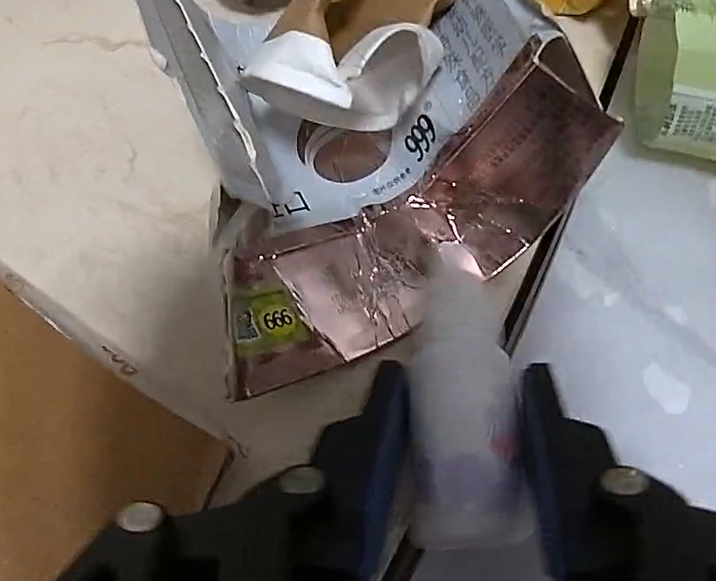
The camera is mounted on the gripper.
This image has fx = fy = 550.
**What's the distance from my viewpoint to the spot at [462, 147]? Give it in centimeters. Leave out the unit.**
13.1

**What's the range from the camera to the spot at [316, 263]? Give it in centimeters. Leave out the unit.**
14.1

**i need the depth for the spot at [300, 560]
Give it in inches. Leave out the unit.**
2.9

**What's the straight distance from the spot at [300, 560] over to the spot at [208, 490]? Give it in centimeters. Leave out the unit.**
5.4

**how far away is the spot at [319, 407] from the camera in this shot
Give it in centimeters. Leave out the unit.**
13.2

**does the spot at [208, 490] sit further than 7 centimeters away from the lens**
Yes

